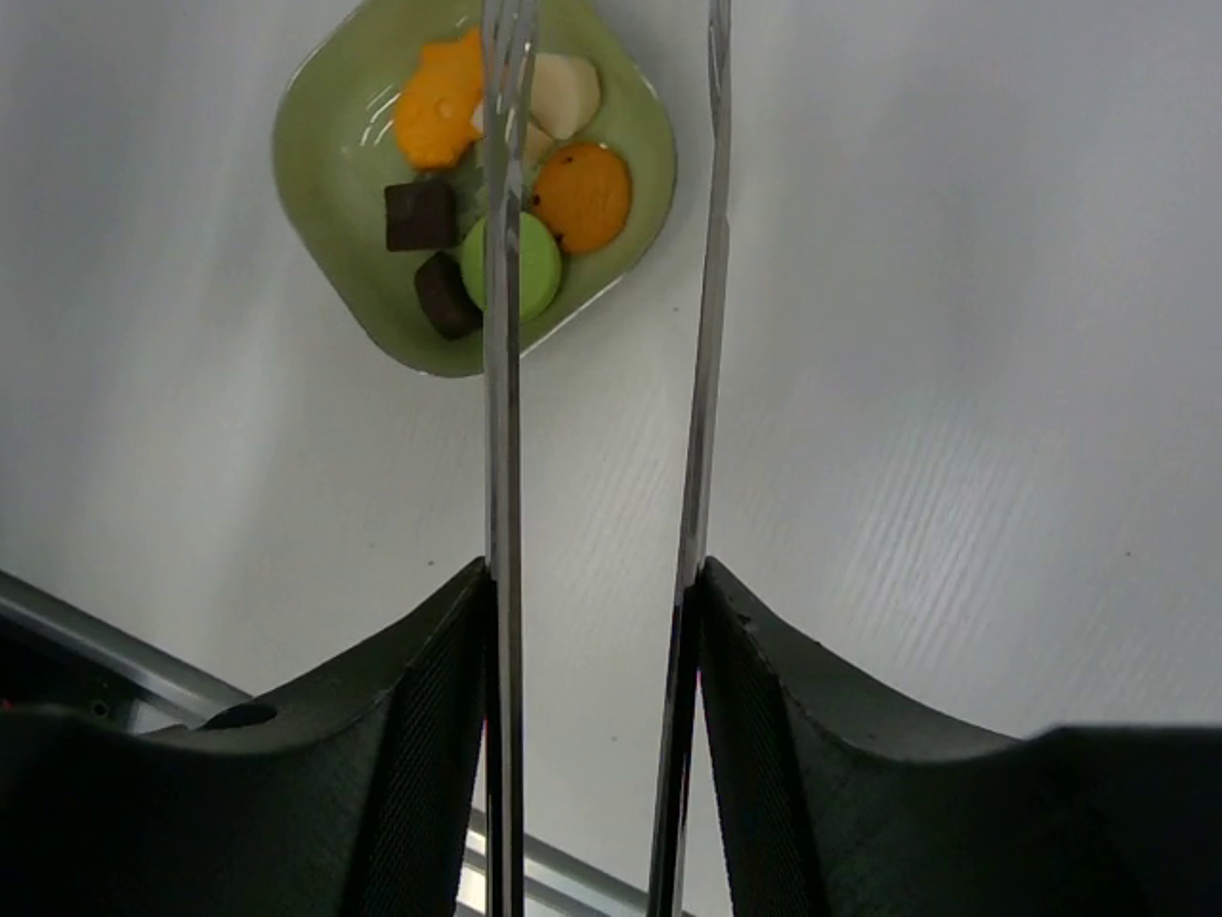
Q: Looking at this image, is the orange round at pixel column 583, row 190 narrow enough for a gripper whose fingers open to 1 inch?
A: no
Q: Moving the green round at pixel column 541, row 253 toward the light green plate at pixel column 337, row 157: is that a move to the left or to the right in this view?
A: left
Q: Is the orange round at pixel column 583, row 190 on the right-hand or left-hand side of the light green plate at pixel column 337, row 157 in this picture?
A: right
